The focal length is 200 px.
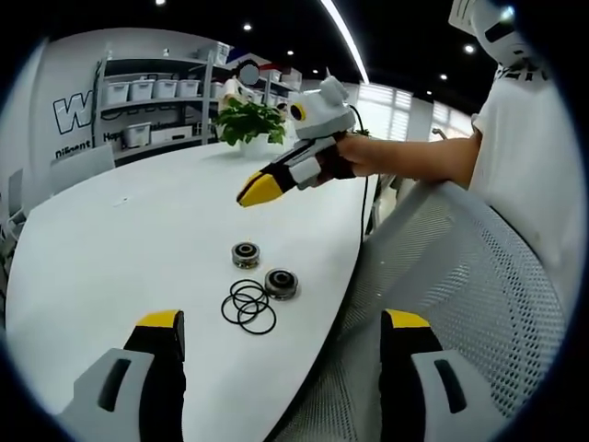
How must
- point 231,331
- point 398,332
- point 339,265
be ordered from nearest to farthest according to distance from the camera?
point 398,332 < point 231,331 < point 339,265

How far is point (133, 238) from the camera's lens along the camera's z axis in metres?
0.279

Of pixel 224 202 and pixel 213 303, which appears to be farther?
pixel 224 202

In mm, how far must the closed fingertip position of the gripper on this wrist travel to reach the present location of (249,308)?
117

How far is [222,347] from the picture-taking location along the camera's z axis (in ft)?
0.528

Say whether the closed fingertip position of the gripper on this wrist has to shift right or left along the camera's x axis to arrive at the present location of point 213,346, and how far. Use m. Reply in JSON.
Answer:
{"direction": "left", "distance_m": 0.083}

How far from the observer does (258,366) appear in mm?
150

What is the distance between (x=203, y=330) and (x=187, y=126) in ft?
8.985

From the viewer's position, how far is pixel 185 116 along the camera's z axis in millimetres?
2226

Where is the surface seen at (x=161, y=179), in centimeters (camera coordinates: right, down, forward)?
(-45.2, -15.7, 56.1)

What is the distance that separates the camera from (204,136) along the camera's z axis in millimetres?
2258

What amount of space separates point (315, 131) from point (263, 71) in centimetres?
396.2

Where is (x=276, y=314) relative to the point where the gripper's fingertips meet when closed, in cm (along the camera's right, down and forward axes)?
(-2.0, 4.7, 9.4)

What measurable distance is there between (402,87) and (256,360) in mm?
6346

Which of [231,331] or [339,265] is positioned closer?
[231,331]

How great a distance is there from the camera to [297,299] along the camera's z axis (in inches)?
9.15

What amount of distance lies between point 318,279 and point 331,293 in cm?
2.9

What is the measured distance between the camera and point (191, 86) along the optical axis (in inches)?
66.39

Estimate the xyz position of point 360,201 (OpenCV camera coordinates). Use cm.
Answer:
(20.9, -6.8, 55.4)

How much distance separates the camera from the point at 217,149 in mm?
1077

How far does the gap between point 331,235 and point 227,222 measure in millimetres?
207

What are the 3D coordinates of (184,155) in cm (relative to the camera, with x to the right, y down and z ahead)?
(-58.7, -38.1, 91.5)

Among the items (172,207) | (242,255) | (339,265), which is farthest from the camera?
(172,207)

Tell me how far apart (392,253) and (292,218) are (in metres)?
0.220

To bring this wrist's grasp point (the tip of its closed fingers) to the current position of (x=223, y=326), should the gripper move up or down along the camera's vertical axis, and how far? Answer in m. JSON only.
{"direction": "down", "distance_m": 0.054}

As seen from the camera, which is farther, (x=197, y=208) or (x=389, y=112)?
(x=389, y=112)

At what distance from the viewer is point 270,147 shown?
124.2 cm
